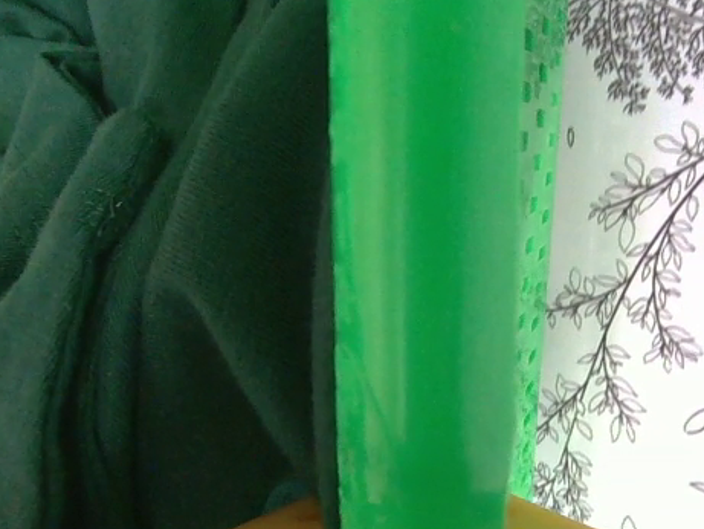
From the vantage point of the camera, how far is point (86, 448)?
0.100 meters

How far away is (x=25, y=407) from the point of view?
96 mm

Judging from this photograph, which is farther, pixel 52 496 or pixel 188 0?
pixel 188 0

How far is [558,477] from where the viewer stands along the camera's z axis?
0.145m

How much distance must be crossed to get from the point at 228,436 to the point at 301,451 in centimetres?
1.7

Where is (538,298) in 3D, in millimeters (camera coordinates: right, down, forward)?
(43, 8, 135)

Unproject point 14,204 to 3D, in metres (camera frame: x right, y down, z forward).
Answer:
(-0.071, -0.013, 0.131)

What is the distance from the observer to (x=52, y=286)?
0.101 metres

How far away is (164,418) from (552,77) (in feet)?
0.324

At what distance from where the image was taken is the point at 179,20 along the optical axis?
131mm

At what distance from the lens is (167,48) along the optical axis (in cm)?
12.9

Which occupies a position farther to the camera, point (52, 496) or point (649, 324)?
point (649, 324)

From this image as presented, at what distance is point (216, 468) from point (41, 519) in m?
0.027

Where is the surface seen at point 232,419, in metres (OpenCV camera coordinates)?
(-0.019, 0.026, 0.099)

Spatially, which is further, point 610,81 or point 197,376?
point 610,81

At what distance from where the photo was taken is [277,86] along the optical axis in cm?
8.9

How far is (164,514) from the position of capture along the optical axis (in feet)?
0.331

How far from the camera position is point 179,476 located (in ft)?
0.330

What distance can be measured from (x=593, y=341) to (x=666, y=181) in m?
0.039

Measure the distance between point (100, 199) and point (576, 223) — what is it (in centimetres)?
9.8
